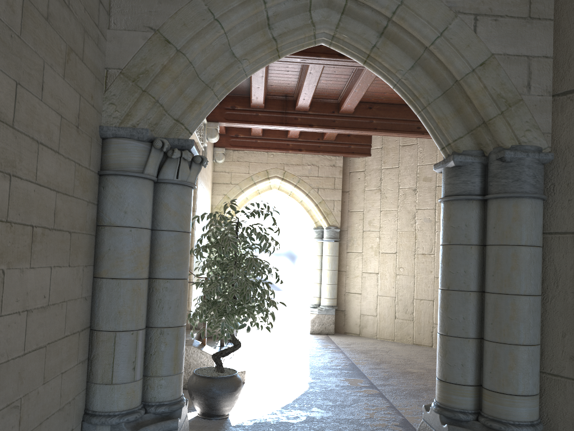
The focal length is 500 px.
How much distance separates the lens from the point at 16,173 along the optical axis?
1.48m

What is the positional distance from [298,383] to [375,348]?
8.11ft

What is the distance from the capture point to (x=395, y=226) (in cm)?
776

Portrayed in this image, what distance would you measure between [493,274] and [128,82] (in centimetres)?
194

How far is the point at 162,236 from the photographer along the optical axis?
238 centimetres

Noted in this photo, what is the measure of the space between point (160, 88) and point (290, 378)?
3445 mm

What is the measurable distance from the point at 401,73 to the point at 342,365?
3.93 meters

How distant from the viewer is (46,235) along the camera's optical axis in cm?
171

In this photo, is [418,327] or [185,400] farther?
[418,327]

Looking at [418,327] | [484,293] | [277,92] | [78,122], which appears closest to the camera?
[78,122]

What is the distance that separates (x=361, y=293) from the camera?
8.09m

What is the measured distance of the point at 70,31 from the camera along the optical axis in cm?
184

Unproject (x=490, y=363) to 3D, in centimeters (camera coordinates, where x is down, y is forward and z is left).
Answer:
(60, 238, -98)

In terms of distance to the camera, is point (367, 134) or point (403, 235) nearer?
point (367, 134)

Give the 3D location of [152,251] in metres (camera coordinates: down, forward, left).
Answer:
(0.06, 2.38, 0.64)

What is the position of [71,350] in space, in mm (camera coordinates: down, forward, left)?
(451, 2005, 870)

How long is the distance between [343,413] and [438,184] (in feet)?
14.7

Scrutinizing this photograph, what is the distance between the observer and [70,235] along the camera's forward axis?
1.93 meters

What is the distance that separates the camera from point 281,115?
6557mm

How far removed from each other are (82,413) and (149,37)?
1.72m

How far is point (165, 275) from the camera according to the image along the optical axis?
238cm

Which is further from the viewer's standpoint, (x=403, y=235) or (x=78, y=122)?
(x=403, y=235)

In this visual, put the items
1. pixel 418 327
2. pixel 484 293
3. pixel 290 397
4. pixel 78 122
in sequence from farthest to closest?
1. pixel 418 327
2. pixel 290 397
3. pixel 484 293
4. pixel 78 122
